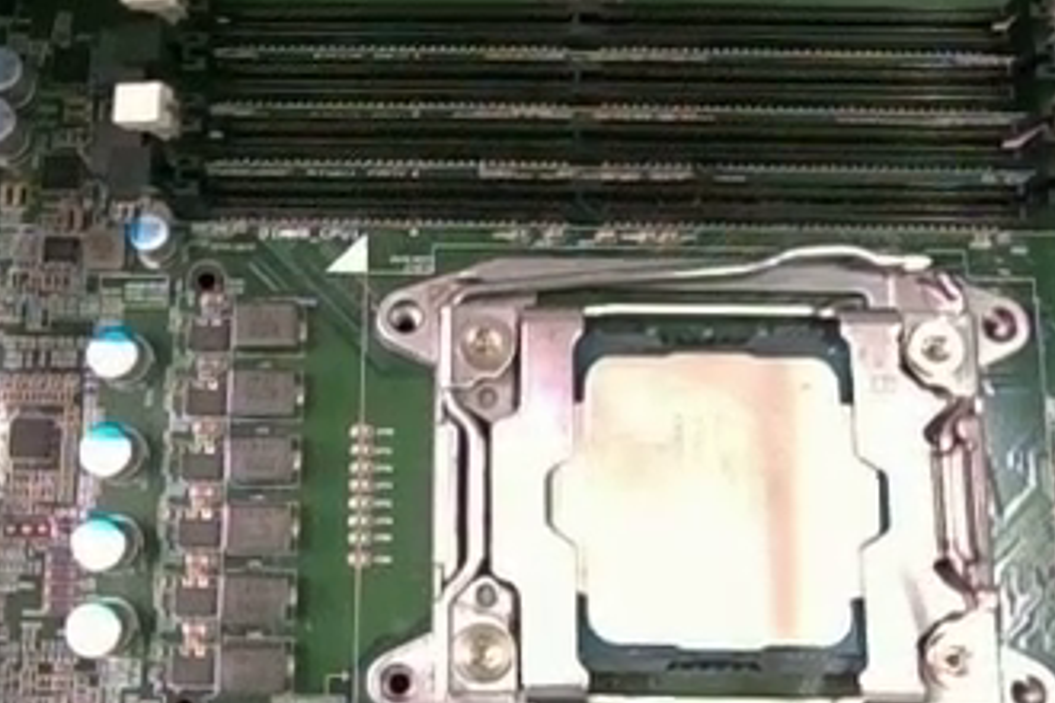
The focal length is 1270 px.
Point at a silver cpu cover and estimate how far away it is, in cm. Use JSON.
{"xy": [714, 490], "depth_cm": 18.8}
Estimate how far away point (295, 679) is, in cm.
19.0
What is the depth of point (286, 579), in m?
0.189
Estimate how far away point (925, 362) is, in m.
0.193
